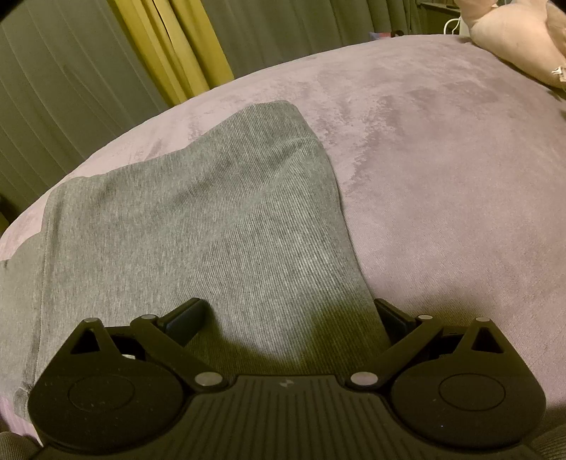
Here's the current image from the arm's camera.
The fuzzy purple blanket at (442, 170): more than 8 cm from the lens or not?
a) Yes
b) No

a) Yes

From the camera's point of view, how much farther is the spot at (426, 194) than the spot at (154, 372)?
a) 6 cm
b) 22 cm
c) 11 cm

c) 11 cm

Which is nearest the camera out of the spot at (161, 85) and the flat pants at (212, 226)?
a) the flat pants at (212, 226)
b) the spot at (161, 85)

a) the flat pants at (212, 226)

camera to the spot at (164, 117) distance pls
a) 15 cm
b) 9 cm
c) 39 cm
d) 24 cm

c) 39 cm

